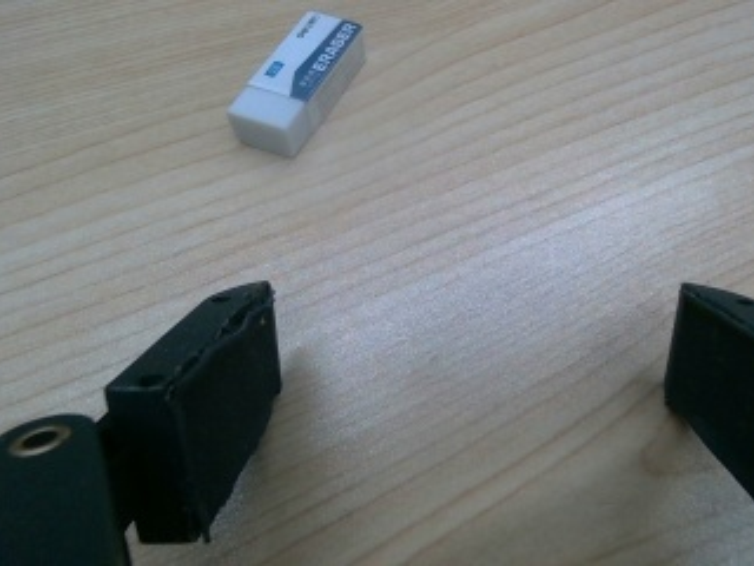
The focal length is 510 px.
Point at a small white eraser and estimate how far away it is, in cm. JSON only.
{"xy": [283, 102], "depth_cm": 12.5}
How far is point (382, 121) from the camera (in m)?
0.14
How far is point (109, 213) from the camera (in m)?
0.12
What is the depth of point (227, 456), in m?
0.07
